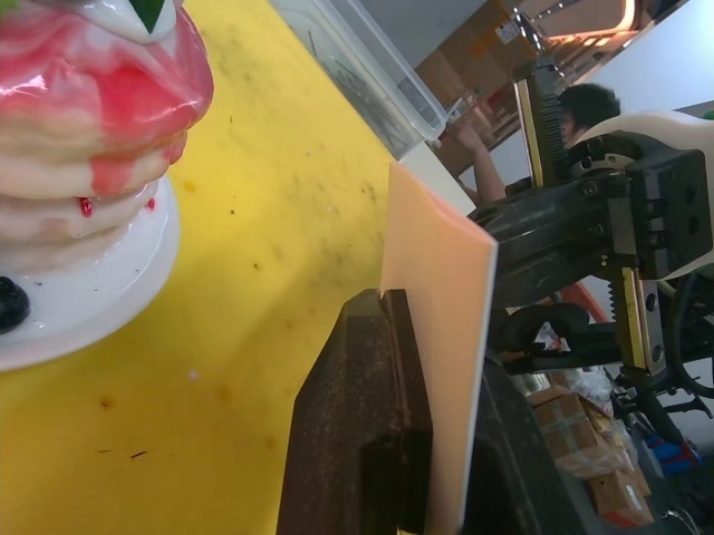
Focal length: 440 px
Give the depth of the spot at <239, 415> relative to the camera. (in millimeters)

148

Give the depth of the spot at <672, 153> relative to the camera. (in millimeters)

131

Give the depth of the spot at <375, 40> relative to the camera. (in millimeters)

500

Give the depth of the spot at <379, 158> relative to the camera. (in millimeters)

394

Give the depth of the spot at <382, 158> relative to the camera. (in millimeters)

397

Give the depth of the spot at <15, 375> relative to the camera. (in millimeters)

108

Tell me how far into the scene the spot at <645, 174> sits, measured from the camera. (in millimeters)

127

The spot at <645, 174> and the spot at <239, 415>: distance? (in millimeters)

147

